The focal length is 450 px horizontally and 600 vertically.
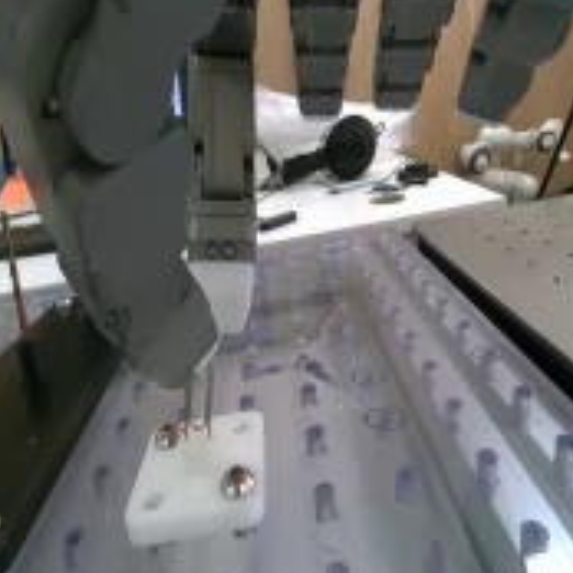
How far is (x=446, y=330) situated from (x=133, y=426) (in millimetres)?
137

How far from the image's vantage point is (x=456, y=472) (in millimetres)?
133

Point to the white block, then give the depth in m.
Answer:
(195, 515), 0.125 m

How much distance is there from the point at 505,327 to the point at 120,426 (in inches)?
7.04

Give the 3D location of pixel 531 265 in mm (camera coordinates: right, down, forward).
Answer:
(142, -9, 258)

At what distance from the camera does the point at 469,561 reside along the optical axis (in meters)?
0.11

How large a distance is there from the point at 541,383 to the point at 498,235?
165 mm

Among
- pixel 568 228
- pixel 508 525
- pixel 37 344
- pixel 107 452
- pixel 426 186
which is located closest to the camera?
pixel 508 525

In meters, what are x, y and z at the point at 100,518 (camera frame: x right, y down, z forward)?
(-0.057, 0.053, 0.139)

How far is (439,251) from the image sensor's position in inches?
11.80

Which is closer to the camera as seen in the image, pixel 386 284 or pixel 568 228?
pixel 386 284

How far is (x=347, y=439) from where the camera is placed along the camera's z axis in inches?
6.02

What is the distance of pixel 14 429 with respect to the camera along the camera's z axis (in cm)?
17.6

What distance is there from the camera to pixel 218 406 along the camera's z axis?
0.598 ft

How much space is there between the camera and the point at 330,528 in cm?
12.3

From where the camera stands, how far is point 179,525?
0.13 meters

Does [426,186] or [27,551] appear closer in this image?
[27,551]

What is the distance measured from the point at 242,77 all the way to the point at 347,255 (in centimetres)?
20.2
